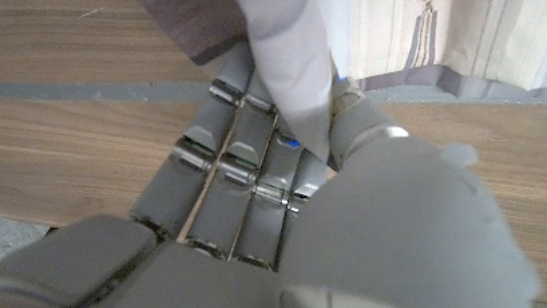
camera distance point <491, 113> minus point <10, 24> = -6 cm
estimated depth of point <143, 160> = 37 cm
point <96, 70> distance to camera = 30 cm
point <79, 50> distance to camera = 29 cm
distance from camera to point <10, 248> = 59 cm
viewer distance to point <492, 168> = 26 cm
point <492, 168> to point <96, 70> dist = 38 cm
